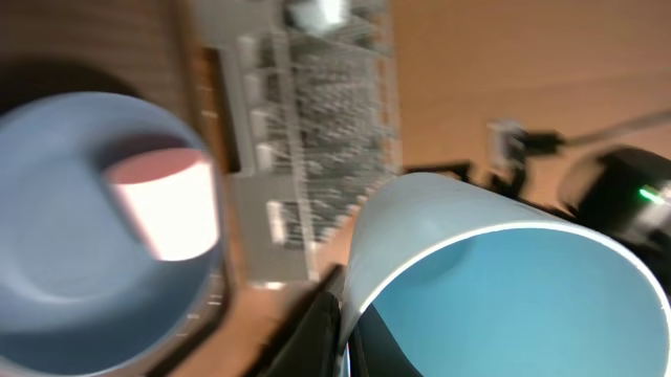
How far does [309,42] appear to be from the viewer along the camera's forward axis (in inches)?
23.32

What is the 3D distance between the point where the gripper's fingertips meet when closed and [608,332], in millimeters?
84

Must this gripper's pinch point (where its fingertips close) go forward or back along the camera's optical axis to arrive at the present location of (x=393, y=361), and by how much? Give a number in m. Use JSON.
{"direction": "back", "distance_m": 0.037}

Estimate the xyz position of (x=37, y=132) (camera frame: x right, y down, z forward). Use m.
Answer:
(-0.209, -0.040, 0.234)

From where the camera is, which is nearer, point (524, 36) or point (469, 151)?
point (524, 36)

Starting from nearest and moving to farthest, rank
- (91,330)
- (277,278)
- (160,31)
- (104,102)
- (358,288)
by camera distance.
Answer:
(358,288), (104,102), (91,330), (160,31), (277,278)

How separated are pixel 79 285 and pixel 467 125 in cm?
88.0

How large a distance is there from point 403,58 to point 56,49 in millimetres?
805

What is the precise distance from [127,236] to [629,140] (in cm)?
102.6

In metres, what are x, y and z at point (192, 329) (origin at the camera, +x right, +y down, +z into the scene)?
(-0.160, 0.154, 0.372)

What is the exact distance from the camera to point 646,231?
0.858ft

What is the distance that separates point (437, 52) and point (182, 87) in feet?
2.342

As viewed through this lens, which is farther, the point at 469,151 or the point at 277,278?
the point at 469,151

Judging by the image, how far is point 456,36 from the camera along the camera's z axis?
33.64 inches

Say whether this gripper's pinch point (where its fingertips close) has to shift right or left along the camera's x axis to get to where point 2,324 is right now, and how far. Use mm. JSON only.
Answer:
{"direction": "left", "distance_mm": 220}

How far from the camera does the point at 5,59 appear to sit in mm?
227

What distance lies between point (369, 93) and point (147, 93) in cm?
57.6

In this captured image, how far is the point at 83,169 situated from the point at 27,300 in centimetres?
10.1

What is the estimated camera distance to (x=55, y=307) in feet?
0.826

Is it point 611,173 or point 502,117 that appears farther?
point 502,117

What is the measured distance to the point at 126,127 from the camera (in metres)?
0.282

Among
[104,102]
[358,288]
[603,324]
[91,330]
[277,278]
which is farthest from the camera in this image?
[277,278]

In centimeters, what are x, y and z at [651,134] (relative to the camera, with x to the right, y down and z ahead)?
(73.1, -12.8, 78.7)

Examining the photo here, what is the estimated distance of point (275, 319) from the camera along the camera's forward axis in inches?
20.66

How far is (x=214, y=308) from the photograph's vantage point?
1.319ft

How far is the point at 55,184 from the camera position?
25.2 cm

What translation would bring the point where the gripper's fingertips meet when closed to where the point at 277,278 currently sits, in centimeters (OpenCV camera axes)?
(-7.9, 8.3, 35.0)
